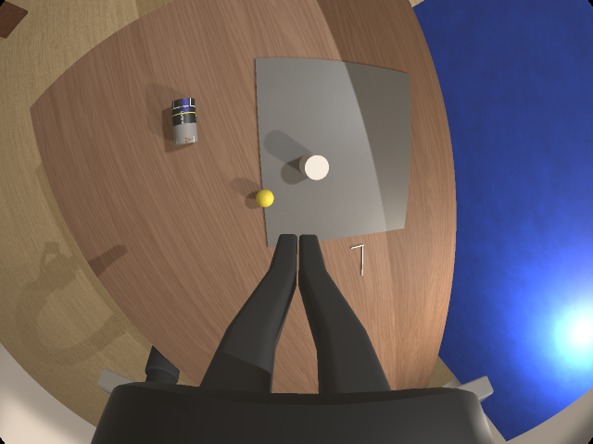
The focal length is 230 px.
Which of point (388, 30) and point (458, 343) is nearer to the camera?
point (388, 30)

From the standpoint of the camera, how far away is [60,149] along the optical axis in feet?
0.74

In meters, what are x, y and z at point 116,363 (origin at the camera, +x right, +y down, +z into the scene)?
(-1.461, 1.153, 1.179)

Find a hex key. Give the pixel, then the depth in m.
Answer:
(361, 255), 0.412 m

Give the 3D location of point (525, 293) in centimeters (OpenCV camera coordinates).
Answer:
(68.4, 21.4, 40.9)

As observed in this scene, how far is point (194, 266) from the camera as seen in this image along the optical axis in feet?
1.15

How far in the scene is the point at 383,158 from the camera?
354mm

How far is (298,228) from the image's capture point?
36.5 cm

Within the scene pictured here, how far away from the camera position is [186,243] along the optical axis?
1.102 ft

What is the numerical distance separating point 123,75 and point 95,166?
149 millimetres

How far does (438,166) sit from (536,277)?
46.4 centimetres

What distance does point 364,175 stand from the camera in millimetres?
357

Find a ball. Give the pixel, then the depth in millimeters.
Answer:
(264,198), 311 millimeters

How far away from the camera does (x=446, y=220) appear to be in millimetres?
438

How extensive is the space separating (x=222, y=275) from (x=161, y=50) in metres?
0.38

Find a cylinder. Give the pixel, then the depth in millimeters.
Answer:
[314,166], 300 millimeters

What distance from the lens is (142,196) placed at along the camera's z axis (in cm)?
29.5

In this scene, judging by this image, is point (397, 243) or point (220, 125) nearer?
point (220, 125)

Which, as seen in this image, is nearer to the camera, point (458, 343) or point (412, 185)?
point (412, 185)

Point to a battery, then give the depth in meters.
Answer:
[184,121], 0.248 meters

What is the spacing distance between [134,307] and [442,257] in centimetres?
69.5
